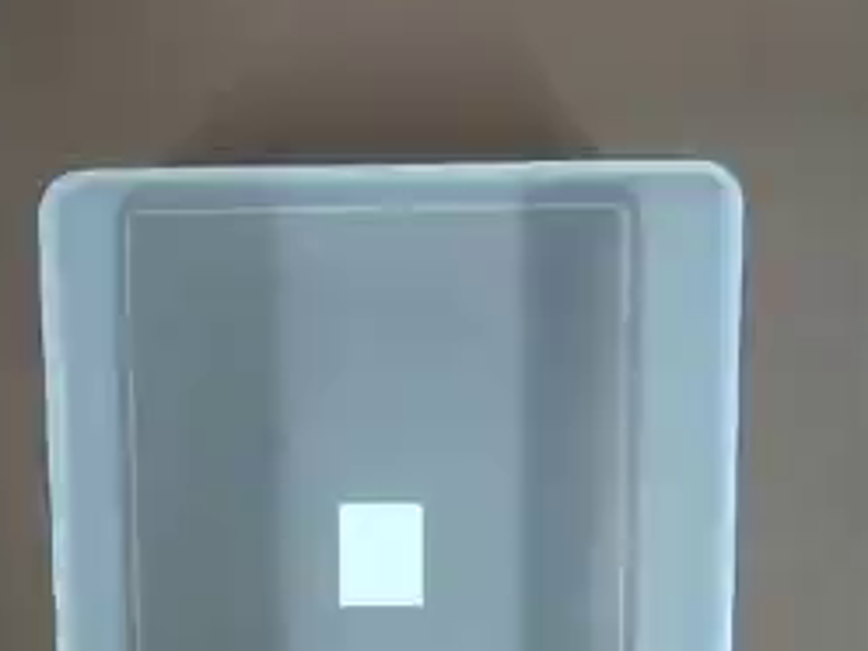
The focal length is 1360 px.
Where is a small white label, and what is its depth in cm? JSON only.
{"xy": [379, 533], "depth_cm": 57.8}
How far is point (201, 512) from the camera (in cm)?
58.1
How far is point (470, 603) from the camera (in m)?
0.578
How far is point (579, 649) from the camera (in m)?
0.577
